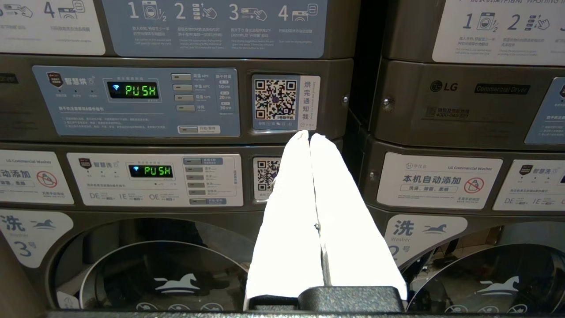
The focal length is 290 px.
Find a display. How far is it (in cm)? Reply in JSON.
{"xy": [124, 89], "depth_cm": 41.4}
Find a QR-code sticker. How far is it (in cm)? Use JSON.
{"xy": [265, 164], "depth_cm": 48.9}
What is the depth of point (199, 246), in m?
0.584
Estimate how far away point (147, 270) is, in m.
0.623
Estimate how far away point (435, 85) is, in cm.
42.6
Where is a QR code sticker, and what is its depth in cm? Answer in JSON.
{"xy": [275, 91], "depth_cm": 43.1}
